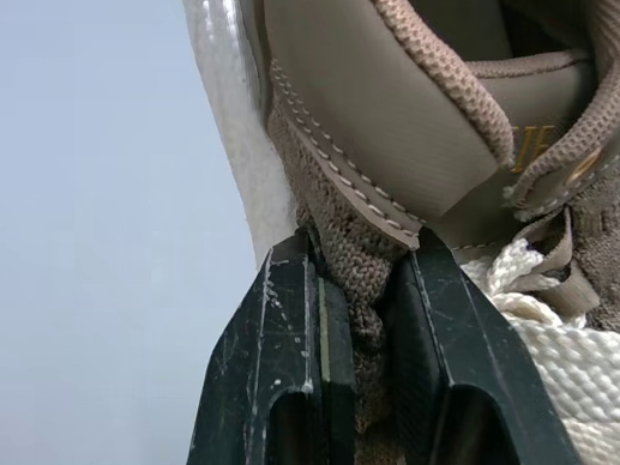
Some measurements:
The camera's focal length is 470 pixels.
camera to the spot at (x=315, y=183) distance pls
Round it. Around 7 centimeters.
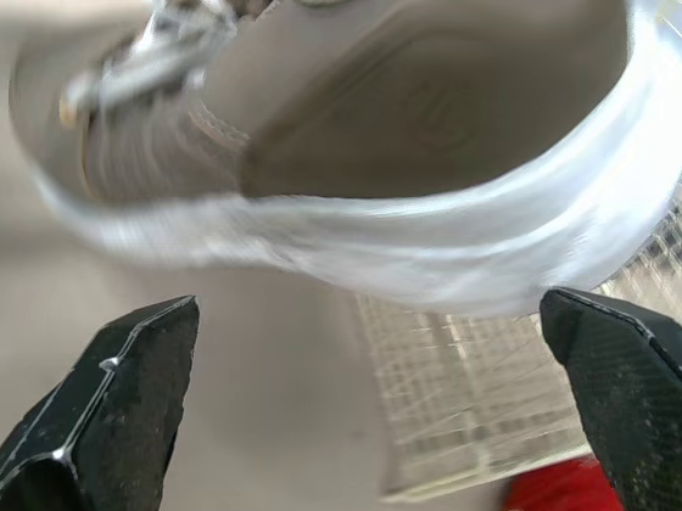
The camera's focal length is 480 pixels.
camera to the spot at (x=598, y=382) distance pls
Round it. Around 8 centimeters.
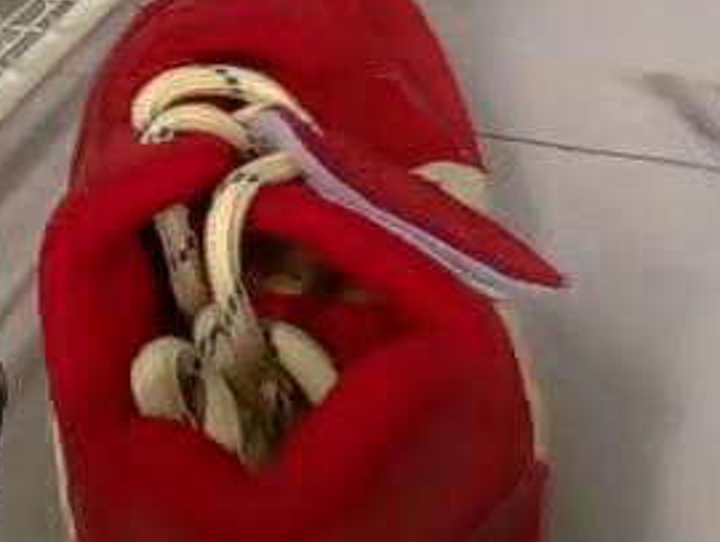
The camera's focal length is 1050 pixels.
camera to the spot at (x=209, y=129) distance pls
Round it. Around 13 centimeters.
